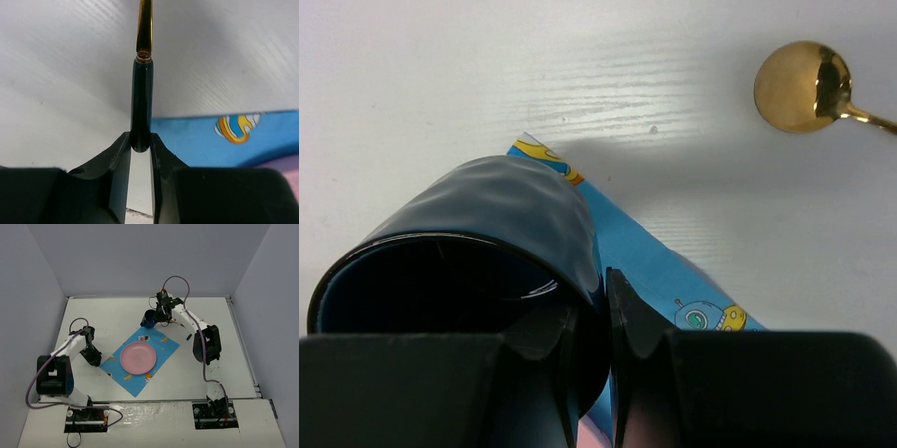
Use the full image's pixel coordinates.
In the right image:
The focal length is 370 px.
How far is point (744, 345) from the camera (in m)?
0.033
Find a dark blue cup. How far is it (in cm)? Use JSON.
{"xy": [486, 214], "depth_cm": 10.3}
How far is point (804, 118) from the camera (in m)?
0.182
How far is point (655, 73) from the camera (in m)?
0.198
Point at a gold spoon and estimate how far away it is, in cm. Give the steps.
Location: (804, 86)
Edges: (824, 126), (826, 45)
Size in pixels = sqrt((826 - 824)^2 + (126 - 45)^2) = 81 px
Physical size: about 3.7 cm
Depth = focal length * physical size / size in pixels = 370 * 3.7 / 81 = 16.9 cm
